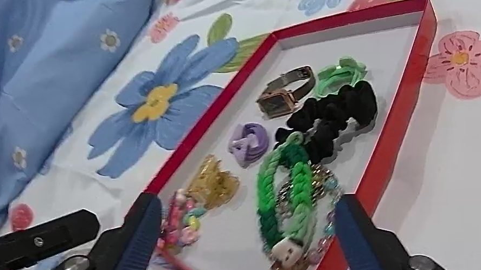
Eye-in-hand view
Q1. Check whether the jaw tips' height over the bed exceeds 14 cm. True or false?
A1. false

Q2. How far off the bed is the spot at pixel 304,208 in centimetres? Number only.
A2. 1.8

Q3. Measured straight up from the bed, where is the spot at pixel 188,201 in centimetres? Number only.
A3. 0.0

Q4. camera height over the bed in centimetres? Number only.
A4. 17.8

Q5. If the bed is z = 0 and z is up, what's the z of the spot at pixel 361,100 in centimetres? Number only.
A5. 1.9

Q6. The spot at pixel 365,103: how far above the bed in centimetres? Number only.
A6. 1.6

